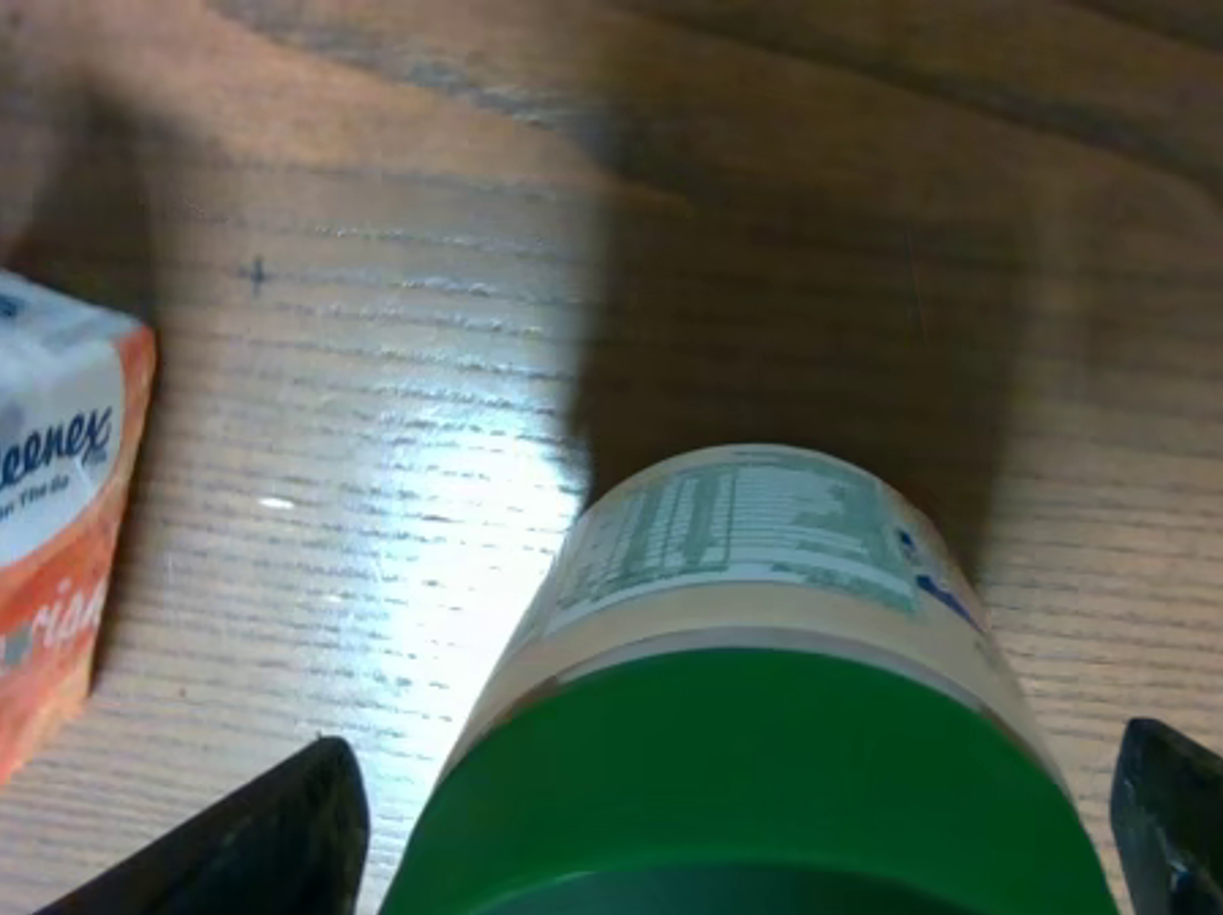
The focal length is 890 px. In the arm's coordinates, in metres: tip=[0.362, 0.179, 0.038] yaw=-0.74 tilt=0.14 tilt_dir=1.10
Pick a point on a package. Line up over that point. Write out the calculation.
Package: at (6, 368)
Going straight down, the gripper lands at: (734, 616)
Error right in the image ≈ -0.086 m
Error up in the image ≈ 0.044 m
Image right, in the arm's axes = (cos(yaw), sin(yaw)) = (cos(-0.74), sin(-0.74)) = (0.738, -0.674)
Image up, in the arm's axes = (-sin(yaw), cos(yaw)) = (0.674, 0.738)
Move = error right × image right + error up × image up = -0.086 × (0.738, -0.674) + 0.044 × (0.674, 0.738) = (-0.034, 0.090) m
New position = tip + move = (0.362, 0.179) + (-0.034, 0.090) = (0.328, 0.269) m
Length of the move = √((-0.034)² + 0.090²) = 0.096 m
Lined up before the move (within 0.02 m)? 0.096 ≥ 0.02, so no
